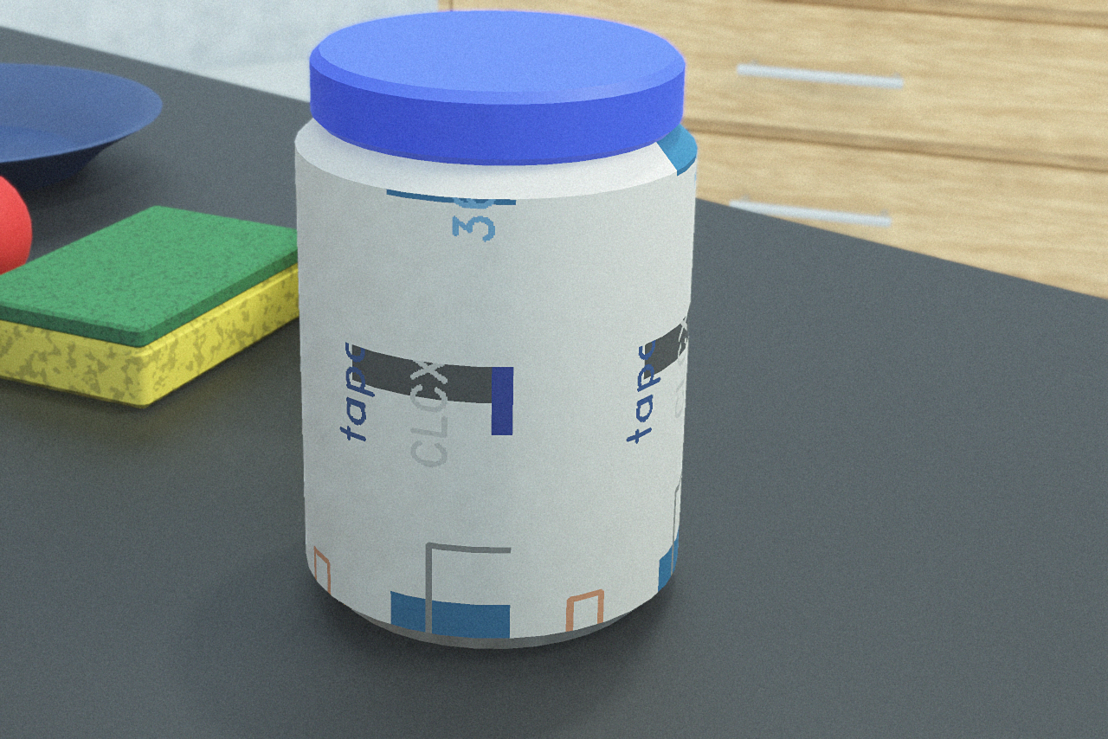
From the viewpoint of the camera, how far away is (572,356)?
1.339 ft

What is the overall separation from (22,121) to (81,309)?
0.904 feet

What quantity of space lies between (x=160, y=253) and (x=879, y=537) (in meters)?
0.24

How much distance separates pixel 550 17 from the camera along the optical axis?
453 millimetres

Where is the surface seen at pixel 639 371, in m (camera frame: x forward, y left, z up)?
(0.420, -0.018, 0.000)

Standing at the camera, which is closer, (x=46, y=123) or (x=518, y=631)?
(x=518, y=631)

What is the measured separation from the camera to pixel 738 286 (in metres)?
0.66

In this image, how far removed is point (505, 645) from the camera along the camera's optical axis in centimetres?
43.4

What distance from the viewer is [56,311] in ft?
1.82

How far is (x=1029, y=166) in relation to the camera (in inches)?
77.74

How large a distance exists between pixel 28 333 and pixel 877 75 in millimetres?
1522

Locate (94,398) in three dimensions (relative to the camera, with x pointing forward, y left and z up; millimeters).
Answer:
(560, 127, -8)

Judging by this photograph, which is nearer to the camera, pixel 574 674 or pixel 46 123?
pixel 574 674

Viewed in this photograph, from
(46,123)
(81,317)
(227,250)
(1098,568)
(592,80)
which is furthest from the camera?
(46,123)

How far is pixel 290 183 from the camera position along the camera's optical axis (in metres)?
0.76

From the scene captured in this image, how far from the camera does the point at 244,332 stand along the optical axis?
23.28 inches

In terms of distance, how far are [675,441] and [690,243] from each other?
0.146 feet
